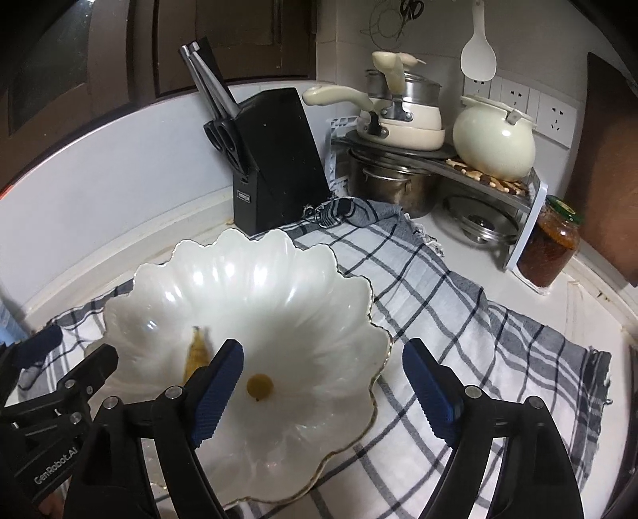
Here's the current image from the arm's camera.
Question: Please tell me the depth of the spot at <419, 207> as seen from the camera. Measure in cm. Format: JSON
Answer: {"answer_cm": 43.2}

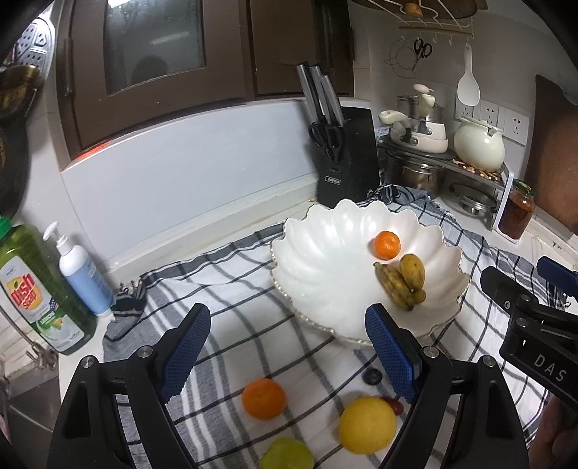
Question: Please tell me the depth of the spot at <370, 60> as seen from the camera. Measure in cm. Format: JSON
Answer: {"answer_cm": 50.4}

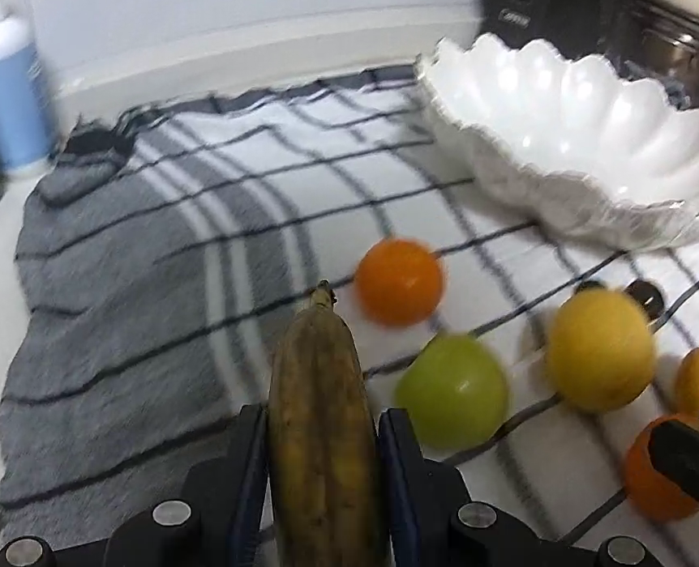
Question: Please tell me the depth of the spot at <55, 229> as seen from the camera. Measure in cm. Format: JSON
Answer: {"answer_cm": 29.1}

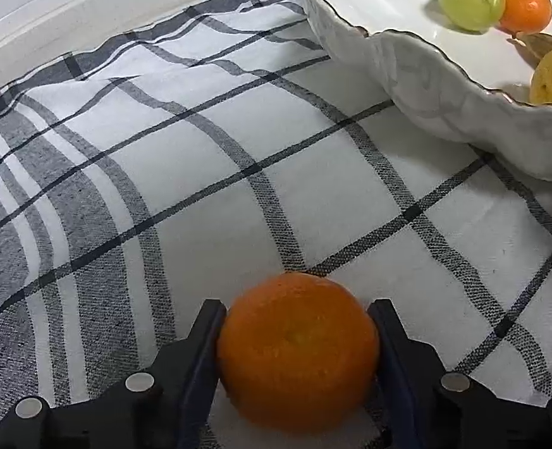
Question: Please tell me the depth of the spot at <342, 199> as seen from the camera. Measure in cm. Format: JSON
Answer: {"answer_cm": 16.1}

